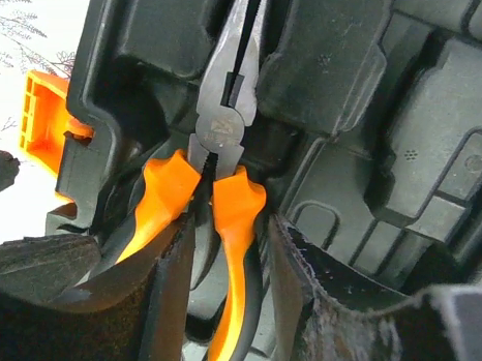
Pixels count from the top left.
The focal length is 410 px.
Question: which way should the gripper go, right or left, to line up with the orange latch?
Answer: left

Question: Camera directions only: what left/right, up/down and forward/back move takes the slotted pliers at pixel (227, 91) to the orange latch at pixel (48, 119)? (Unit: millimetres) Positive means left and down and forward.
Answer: (76, 3, 41)

